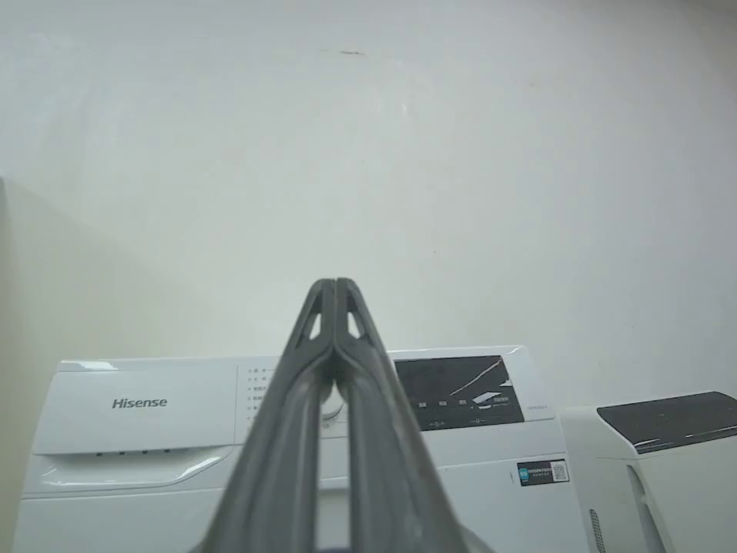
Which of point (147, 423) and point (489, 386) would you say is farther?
point (489, 386)

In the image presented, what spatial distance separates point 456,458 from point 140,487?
0.344 metres

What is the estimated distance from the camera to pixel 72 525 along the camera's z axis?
32.9 cm

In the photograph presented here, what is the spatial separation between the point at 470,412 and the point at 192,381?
336mm

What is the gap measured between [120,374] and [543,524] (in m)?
0.515

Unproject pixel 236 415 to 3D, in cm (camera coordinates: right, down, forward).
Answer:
(-14.8, 15.6, 40.7)

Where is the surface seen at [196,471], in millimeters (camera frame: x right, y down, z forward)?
(-180, 205, 377)

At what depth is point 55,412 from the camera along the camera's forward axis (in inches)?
14.47

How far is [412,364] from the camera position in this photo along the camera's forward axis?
0.492 meters

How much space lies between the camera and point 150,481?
36.3 centimetres

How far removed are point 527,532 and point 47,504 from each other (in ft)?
1.670

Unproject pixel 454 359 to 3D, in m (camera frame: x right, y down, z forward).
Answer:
(0.112, 0.111, 0.507)

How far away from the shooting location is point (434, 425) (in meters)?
0.457

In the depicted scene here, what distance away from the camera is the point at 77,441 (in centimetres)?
36.0

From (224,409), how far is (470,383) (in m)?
0.304

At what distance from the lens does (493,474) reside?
1.473 feet

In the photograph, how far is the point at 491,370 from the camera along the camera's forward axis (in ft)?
1.672

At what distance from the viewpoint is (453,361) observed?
50.6 centimetres

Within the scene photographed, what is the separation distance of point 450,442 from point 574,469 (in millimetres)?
165
